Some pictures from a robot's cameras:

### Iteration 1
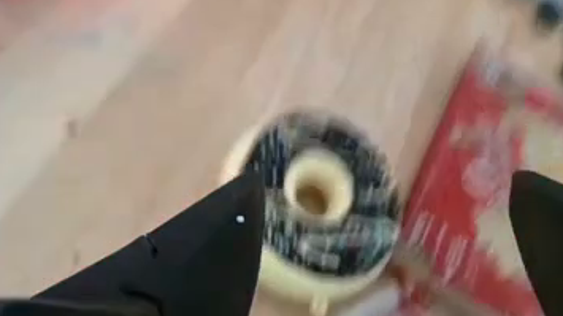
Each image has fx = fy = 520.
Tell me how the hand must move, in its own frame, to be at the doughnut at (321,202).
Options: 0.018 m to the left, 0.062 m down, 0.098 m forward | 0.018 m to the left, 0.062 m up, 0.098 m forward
0.018 m to the left, 0.062 m down, 0.098 m forward

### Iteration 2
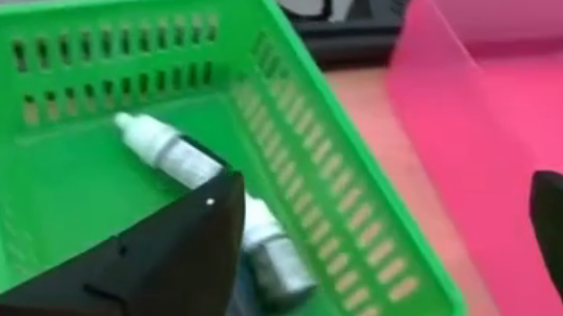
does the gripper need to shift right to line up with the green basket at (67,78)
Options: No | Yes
No
